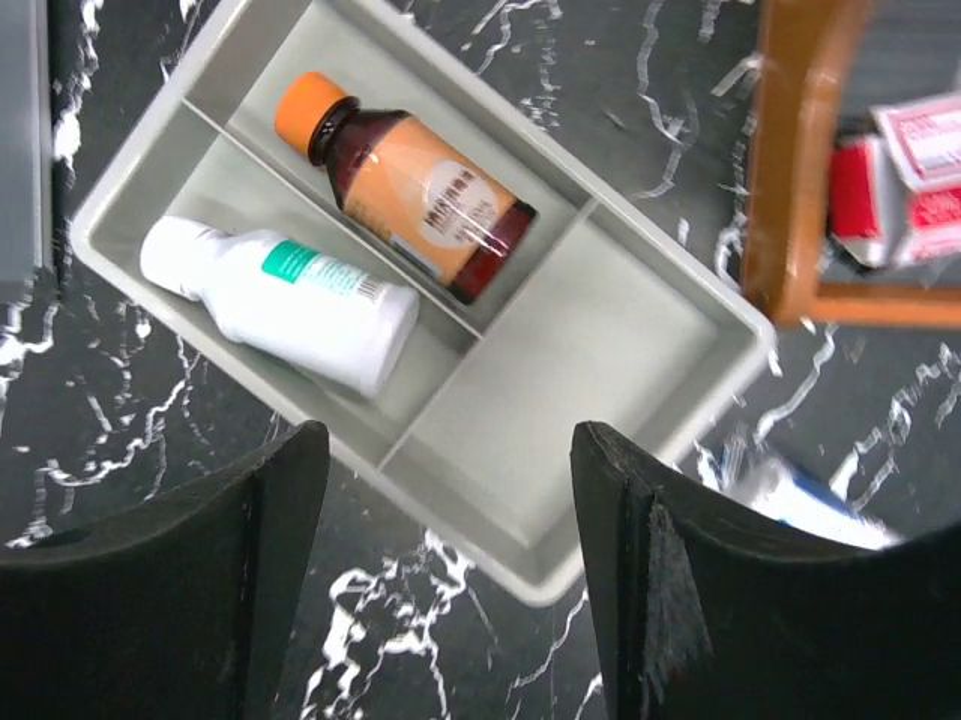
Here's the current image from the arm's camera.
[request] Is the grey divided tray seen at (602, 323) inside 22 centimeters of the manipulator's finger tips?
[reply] Yes
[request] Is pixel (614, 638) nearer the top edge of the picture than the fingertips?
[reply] No.
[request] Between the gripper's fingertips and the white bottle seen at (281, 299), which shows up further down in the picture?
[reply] The gripper's fingertips are further down in the picture.
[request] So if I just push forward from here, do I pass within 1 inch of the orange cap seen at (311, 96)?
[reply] No
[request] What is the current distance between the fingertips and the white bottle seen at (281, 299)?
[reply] The white bottle seen at (281, 299) sits 9.6 centimeters from the gripper's fingertips.
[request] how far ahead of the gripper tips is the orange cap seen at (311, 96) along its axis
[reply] Looking down the gripper's axis, the fingertips are behind the orange cap seen at (311, 96) by 12.5 centimeters.
